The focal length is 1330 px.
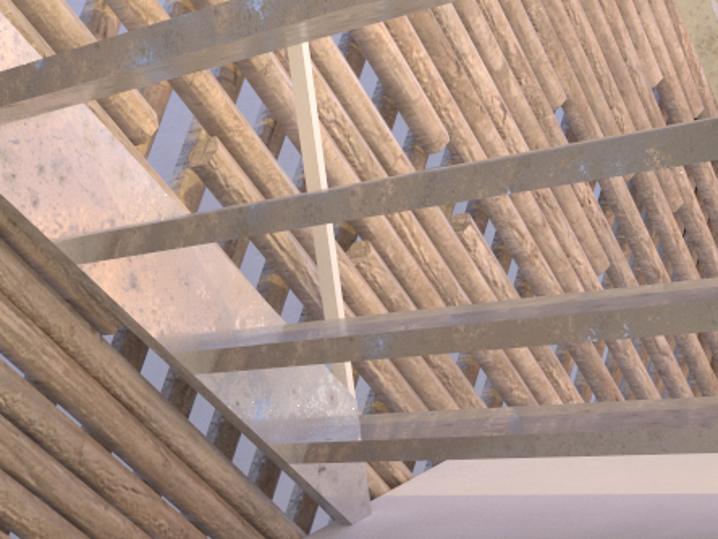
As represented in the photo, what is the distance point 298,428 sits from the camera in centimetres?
130

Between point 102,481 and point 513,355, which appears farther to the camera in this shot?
point 513,355

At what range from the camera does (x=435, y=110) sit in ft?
5.41

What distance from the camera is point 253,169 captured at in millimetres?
1344

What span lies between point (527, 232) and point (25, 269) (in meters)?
0.86

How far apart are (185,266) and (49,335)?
140 millimetres

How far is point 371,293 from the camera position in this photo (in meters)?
1.49

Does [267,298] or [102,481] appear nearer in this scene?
[102,481]

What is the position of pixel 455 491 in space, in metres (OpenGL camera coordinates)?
(0.10, -0.23, -1.44)

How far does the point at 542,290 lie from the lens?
73.1 inches

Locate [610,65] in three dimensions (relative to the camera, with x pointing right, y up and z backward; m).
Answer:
(0.33, 0.25, -2.05)

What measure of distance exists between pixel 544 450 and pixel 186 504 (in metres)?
0.32

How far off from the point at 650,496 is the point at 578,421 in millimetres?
172

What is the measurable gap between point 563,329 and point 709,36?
0.30m

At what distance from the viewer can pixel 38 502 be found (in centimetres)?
105

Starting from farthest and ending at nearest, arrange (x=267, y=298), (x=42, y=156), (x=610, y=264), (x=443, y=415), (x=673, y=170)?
(x=673, y=170) > (x=610, y=264) > (x=267, y=298) > (x=443, y=415) > (x=42, y=156)

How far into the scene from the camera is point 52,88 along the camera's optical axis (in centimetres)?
92

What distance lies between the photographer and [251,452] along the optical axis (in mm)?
3731

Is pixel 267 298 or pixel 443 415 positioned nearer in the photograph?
pixel 443 415

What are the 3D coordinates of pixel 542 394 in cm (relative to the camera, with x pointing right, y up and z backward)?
(24, -16, -183)

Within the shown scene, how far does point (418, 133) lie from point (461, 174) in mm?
728

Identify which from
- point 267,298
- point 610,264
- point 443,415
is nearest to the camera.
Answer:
point 443,415

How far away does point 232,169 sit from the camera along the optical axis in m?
1.30
